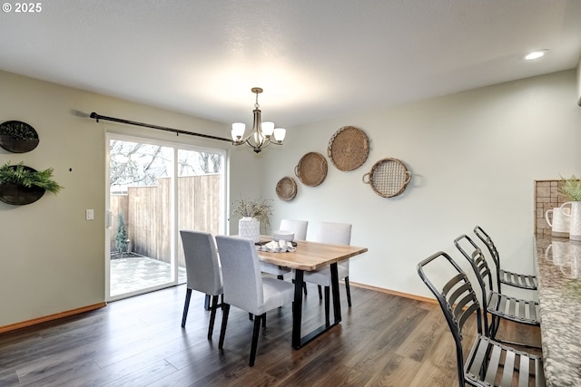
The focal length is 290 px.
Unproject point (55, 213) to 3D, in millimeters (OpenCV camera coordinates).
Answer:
(-2455, 209, 3025)

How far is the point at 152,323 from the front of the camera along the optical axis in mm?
2887

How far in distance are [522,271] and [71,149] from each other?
4.90m

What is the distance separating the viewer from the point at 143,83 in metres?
3.01

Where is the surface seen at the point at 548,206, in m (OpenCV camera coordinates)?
(2.50, 0.12, 2.80)

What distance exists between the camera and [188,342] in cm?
251

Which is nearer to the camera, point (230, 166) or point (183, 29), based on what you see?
point (183, 29)

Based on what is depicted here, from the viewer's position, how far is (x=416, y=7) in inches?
70.1

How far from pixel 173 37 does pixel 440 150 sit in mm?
3010

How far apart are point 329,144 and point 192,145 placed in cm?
204

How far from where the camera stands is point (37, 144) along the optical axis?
2.89 meters

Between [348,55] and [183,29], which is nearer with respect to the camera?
[183,29]

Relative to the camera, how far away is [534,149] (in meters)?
2.88

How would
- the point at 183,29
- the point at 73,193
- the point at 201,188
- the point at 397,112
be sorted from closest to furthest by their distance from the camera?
the point at 183,29
the point at 73,193
the point at 397,112
the point at 201,188

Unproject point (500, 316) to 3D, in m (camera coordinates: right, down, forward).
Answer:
(1.35, 0.79, 1.86)

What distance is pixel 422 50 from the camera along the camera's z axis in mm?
2316

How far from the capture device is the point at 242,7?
178 cm

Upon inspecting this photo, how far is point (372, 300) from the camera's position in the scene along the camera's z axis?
3543 millimetres

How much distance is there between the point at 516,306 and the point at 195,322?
8.96 feet

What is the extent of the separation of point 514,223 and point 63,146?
4.79 metres

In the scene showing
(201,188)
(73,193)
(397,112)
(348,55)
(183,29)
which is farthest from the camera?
(201,188)

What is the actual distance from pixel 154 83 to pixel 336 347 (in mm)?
3085

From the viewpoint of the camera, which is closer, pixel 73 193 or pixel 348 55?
pixel 348 55
